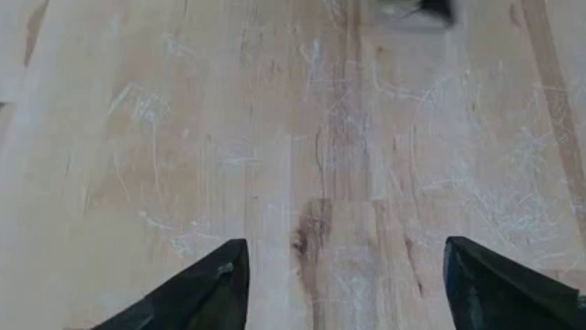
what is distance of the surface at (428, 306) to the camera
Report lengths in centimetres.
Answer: Around 18.3 cm.
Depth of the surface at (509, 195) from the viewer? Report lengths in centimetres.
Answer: Around 20.7 cm.
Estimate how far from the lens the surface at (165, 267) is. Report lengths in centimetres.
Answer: Around 18.8 cm.
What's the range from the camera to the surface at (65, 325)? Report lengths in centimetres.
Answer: Around 17.7 cm.
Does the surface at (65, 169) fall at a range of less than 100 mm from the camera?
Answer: No.
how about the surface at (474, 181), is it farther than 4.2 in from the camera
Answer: Yes.
